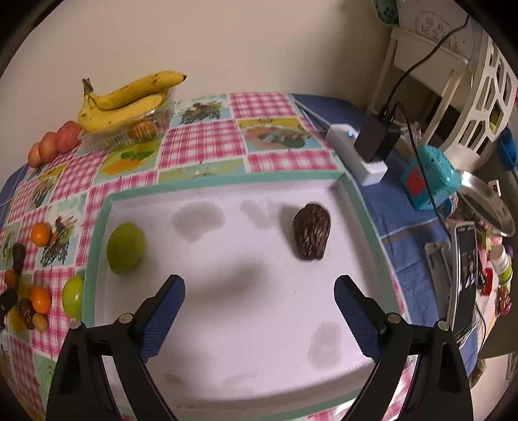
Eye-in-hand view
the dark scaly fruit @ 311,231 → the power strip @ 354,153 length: 6.4 in
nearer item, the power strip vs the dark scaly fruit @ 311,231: The dark scaly fruit
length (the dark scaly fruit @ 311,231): 2.1 in
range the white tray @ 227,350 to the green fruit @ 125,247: 5.1 in
